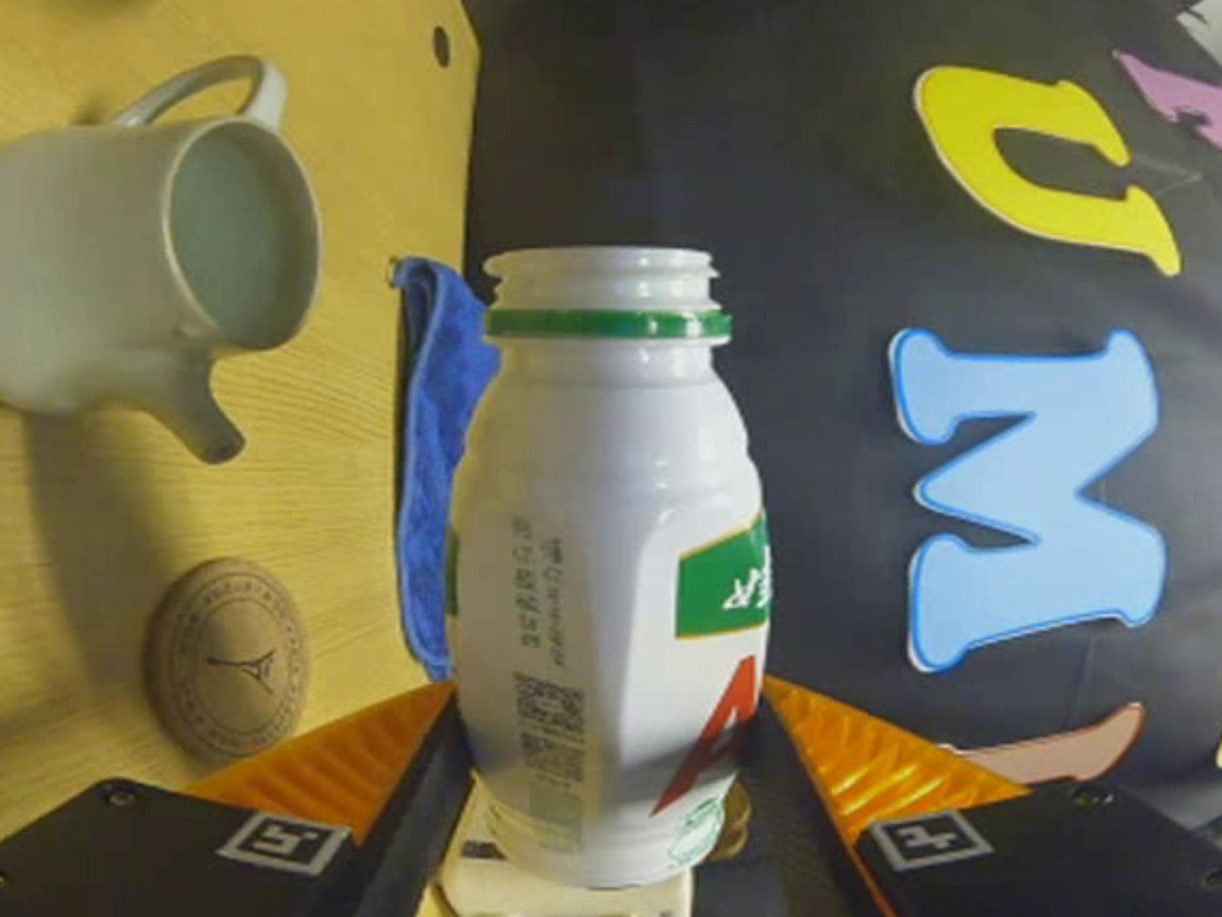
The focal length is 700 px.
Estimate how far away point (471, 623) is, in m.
0.113
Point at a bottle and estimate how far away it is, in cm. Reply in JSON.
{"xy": [611, 579], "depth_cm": 9.8}
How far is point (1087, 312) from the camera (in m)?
0.506
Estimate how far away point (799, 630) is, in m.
0.507
